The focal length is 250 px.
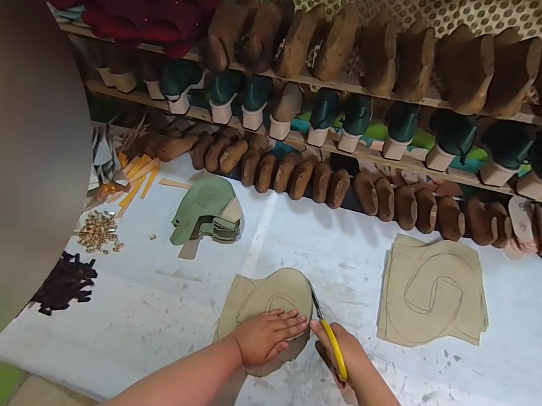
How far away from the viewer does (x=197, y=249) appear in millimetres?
661

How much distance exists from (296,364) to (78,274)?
57.1 cm

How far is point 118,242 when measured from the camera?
67.8 cm

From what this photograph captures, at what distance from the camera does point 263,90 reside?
68.4cm

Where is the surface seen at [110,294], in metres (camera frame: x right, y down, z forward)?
(-0.391, 0.222, 0.612)

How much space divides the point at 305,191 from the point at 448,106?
1.274 ft

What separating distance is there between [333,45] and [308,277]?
1.646 feet

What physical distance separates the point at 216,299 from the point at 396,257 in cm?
45.5

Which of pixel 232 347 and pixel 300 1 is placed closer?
pixel 232 347

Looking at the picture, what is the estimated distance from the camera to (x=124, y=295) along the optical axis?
609 millimetres

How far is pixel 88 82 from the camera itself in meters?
0.829

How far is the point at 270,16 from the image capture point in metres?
0.516

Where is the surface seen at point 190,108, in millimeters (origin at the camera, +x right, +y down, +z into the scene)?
(-246, -290, 767)

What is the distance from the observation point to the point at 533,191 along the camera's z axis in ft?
1.878

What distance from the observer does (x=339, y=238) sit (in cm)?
66.4

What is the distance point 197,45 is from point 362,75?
0.371m

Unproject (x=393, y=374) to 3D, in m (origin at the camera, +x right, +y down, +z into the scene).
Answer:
(0.252, 0.353, 0.516)

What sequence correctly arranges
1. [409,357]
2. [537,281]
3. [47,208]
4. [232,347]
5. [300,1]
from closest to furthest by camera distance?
[232,347]
[409,357]
[537,281]
[300,1]
[47,208]

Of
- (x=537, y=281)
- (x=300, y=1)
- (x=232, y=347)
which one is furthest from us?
(x=300, y=1)

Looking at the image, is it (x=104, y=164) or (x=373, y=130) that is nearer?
(x=104, y=164)

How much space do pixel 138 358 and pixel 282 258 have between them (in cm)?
38.1

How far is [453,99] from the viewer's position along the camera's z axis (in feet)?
1.534

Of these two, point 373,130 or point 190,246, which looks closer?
point 190,246
